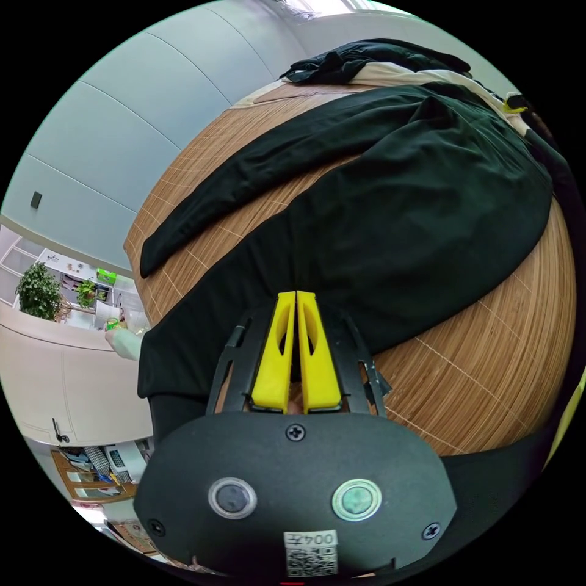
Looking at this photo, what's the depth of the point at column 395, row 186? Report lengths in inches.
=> 6.9 inches
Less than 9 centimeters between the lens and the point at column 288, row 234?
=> no
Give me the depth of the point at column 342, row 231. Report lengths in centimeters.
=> 20.0 centimeters
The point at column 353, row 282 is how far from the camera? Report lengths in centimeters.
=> 18.3 centimeters
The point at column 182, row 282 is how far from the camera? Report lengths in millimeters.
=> 322 millimeters
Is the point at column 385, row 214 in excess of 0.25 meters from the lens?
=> no
